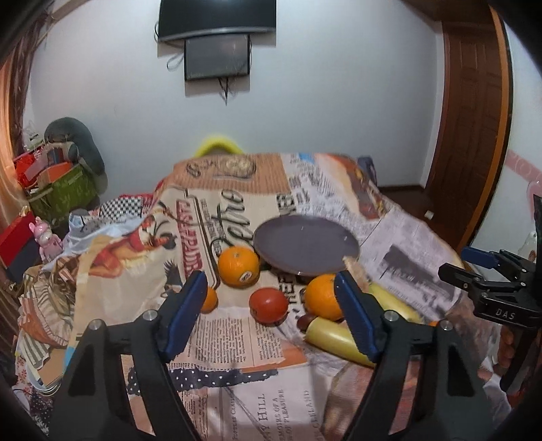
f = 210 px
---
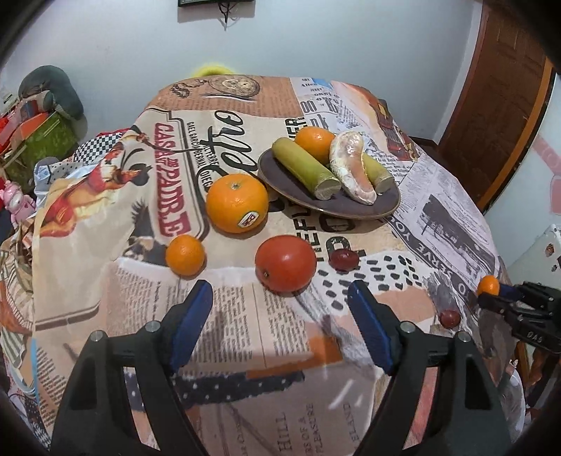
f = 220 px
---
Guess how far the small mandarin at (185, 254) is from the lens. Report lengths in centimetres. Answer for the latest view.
About 17.2 centimetres
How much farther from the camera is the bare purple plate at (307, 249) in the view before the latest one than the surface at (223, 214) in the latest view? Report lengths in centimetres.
18.5 centimetres
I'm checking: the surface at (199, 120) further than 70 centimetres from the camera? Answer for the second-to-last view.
Yep
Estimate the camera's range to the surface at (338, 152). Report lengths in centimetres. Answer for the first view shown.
About 153.6 centimetres
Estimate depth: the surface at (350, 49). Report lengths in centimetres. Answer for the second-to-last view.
About 106.5 centimetres
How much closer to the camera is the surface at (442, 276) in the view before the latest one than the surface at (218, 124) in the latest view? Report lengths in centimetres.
20.8 centimetres
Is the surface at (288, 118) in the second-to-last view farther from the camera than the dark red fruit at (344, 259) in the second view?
Yep
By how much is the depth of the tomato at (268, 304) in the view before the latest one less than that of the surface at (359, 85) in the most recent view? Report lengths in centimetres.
97.2 centimetres
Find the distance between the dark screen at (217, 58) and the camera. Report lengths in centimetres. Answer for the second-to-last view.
About 92.7 centimetres
